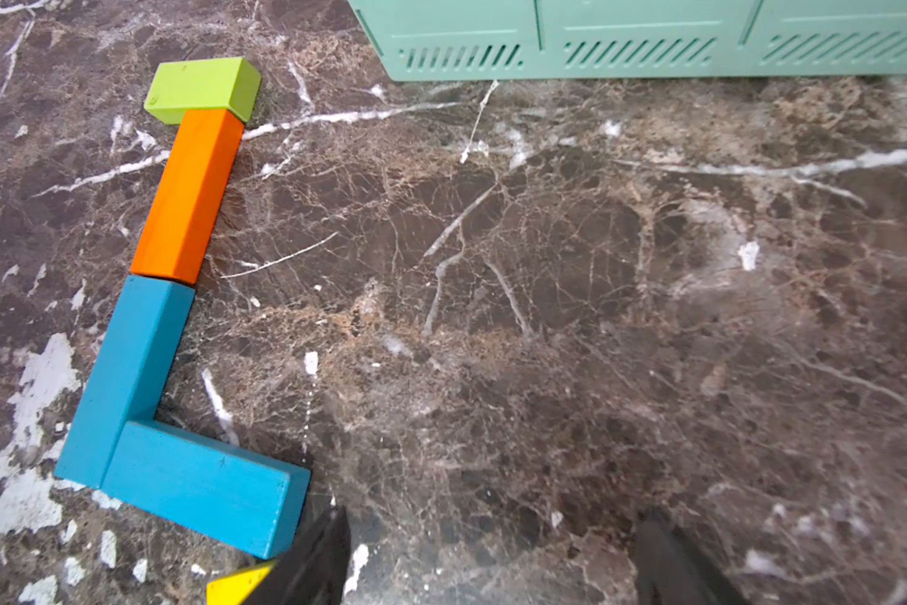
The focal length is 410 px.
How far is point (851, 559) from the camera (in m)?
0.131
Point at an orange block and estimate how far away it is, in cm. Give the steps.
Pixel: (175, 237)
Opposite edges: (162, 278), (215, 108)
Apparent size = √((215 − 162)² + (278 − 108)²) = 178 px
Physical size ≈ 8.9 cm
Distance from the camera = focal length × physical size ÷ apparent size = 410 × 8.9 ÷ 178 = 20.5 cm
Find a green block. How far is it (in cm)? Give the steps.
Pixel: (195, 84)
Opposite edges: (148, 92), (257, 90)
Apparent size = √((257 − 148)² + (92 − 90)²) = 109 px
Physical size ≈ 6.4 cm
Distance from the camera = focal length × physical size ÷ apparent size = 410 × 6.4 ÷ 109 = 24.1 cm
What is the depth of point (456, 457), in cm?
16.5
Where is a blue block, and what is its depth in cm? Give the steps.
Pixel: (122, 394)
Opposite edges: (92, 370), (160, 395)
Apparent size = √((160 − 92)² + (395 − 370)²) = 72 px
Physical size ≈ 3.3 cm
Distance from the camera = focal length × physical size ÷ apparent size = 410 × 3.3 ÷ 72 = 18.8 cm
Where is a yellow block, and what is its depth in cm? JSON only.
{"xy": [229, 589], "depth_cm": 15.5}
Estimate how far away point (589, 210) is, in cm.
17.9
